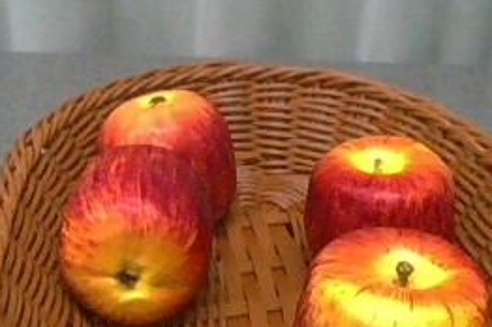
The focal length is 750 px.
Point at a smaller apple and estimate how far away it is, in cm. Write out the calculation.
Pixel: (177, 119)
Edge pixels: (121, 103), (235, 173)
Span in pixels = sqrt((235 - 121)^2 + (173 - 103)^2) = 134 px
Real span: about 6.6 cm
Depth = focal length * real span / span in pixels = 750 * 6.6 / 134 = 36.9 cm
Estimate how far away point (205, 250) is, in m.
0.311
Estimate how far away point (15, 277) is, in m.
0.283
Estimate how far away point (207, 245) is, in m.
0.312
